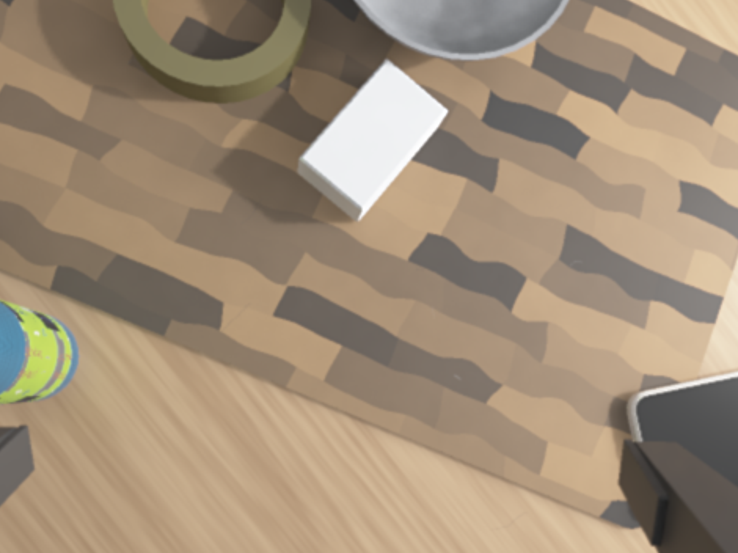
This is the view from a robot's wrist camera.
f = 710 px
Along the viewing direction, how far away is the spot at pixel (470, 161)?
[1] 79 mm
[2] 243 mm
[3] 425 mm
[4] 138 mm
[3] 425 mm
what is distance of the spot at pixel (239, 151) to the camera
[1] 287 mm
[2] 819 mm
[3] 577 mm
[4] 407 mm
[4] 407 mm
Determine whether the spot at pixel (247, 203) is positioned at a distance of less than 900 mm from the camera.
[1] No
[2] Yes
[2] Yes
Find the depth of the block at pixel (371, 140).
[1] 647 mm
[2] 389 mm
[2] 389 mm
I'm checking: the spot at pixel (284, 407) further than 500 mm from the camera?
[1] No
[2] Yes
[1] No
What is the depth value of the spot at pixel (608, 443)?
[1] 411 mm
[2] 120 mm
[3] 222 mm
[1] 411 mm
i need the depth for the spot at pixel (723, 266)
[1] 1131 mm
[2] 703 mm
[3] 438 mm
[3] 438 mm
